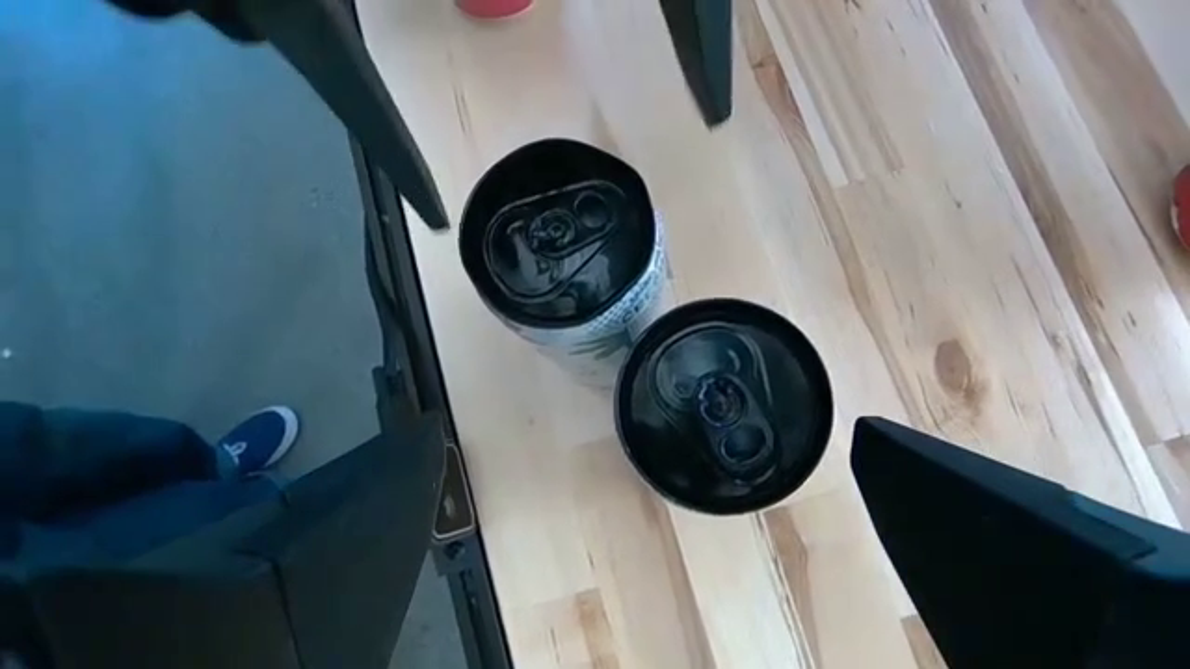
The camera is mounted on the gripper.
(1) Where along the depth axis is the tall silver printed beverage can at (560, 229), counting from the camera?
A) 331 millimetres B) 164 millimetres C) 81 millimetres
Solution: B)
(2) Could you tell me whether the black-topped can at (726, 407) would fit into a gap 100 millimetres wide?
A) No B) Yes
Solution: B)
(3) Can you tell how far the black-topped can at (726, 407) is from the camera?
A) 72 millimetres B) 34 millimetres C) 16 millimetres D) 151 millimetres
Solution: D)
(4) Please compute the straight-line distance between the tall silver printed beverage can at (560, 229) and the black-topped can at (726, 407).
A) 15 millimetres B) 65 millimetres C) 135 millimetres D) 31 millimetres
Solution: B)
